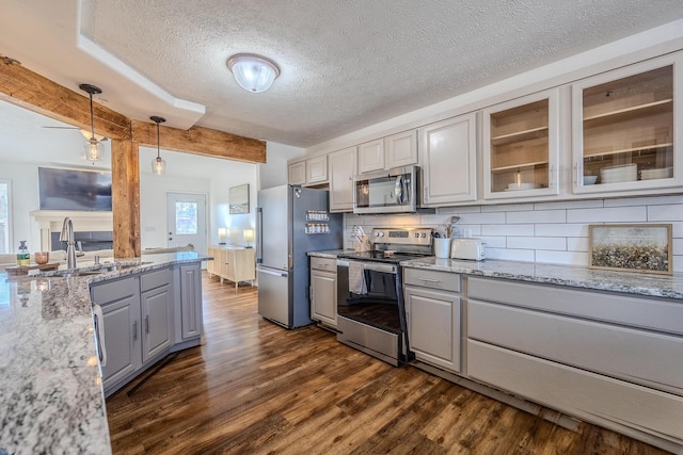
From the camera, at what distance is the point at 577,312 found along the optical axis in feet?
5.60

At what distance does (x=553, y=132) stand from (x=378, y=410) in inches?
84.7

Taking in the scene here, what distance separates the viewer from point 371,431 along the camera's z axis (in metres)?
1.75

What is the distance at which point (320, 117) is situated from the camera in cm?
317

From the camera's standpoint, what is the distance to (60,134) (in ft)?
13.8

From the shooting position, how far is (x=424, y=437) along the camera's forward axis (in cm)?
170

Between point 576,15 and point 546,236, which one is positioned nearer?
point 576,15

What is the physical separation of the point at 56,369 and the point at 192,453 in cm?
125

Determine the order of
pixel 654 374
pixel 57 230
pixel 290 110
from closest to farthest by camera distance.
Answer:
pixel 654 374, pixel 290 110, pixel 57 230

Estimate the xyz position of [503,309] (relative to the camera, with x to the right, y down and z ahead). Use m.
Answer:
(1.06, 0.54, 1.98)

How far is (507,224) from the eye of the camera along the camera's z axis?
2.49 meters

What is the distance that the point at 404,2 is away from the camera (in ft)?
5.10

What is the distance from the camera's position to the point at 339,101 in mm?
2775

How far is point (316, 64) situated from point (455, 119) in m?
1.18

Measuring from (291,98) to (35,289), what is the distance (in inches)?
85.3

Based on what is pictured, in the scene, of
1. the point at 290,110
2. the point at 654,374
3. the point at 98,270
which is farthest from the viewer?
the point at 290,110

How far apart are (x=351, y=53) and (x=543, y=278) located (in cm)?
186

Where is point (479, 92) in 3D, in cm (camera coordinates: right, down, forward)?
(117, -114, 255)

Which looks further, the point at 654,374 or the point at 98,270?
the point at 98,270

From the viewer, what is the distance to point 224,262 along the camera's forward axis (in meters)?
5.89

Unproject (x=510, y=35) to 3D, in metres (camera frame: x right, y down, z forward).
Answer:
(1.03, -1.16, 1.84)

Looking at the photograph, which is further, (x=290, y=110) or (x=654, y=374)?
(x=290, y=110)

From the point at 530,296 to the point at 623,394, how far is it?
62cm
